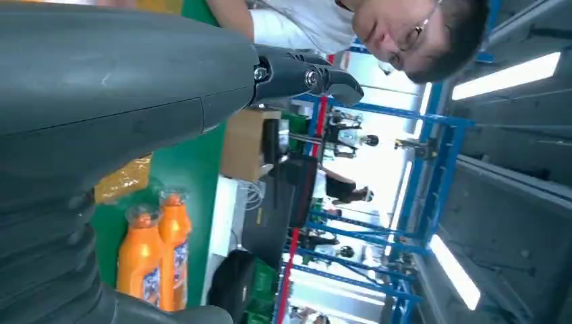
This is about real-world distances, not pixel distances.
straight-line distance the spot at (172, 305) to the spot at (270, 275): 72 inches
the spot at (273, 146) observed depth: 30 inches
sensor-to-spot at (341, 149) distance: 126 inches
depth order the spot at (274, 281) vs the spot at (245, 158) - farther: the spot at (274, 281)
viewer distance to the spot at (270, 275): 90 inches
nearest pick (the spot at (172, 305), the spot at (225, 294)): the spot at (172, 305)
